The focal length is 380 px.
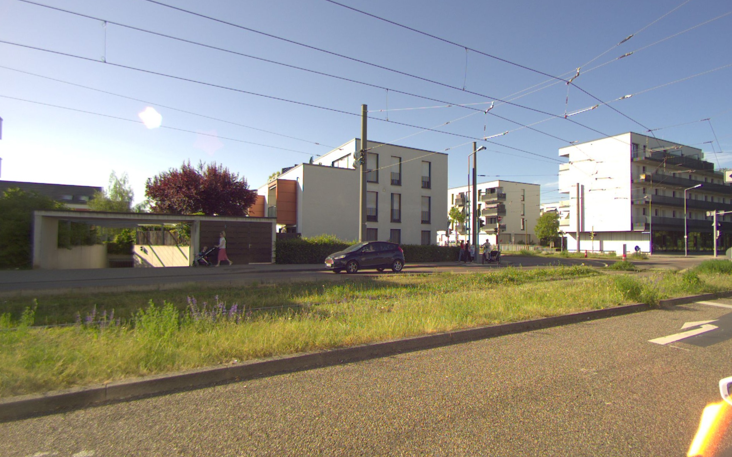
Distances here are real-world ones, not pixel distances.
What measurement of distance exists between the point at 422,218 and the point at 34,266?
2522 centimetres

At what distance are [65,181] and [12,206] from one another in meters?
52.9

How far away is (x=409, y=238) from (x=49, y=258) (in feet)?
76.0

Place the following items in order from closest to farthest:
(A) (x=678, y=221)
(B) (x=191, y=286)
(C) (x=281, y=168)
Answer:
(B) (x=191, y=286)
(C) (x=281, y=168)
(A) (x=678, y=221)

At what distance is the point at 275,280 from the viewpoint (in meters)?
12.9

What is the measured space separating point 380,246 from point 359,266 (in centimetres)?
145

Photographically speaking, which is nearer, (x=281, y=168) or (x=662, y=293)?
(x=662, y=293)

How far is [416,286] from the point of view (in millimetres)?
11012

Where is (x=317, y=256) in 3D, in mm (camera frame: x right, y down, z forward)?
(-2984, 1614, 23184)

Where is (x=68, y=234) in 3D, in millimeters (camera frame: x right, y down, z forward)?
(-18610, 358, 23935)

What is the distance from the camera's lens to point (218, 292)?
9.44 metres

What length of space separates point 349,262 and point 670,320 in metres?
11.9

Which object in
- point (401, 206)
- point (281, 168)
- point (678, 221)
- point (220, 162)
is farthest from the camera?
point (678, 221)

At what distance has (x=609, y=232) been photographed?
56.4 metres

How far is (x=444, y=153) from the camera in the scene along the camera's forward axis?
34050 mm

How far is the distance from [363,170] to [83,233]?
1900cm

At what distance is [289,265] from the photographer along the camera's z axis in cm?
1946

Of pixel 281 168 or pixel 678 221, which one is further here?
pixel 678 221

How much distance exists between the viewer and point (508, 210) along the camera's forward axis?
3003 inches

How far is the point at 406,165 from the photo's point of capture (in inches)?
1251

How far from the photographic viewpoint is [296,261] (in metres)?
21.7

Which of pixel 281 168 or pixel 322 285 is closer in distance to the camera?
pixel 322 285

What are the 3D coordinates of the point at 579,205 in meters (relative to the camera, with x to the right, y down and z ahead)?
(33.08, -3.49, 58.59)
